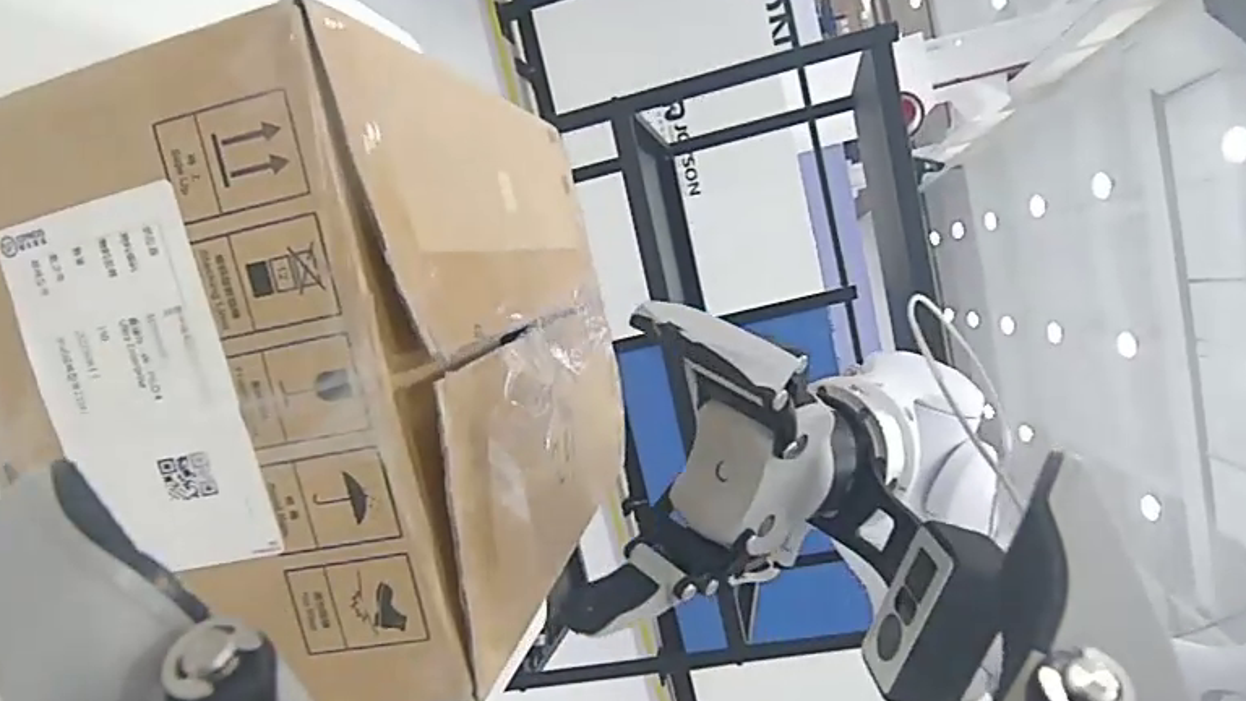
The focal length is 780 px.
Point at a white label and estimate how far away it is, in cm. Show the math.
Location: (135, 375)
Edges: (79, 206), (193, 566)
Apparent size = sqrt((193 - 79)^2 + (566 - 206)^2) = 378 px
Physical size: about 12.4 cm
Distance = focal length * physical size / apparent size = 780 * 12.4 / 378 = 25.6 cm
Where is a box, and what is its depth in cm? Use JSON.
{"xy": [208, 325], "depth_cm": 24.6}
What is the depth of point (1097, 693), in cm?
8.1
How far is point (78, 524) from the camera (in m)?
0.088
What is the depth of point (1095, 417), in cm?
554.4
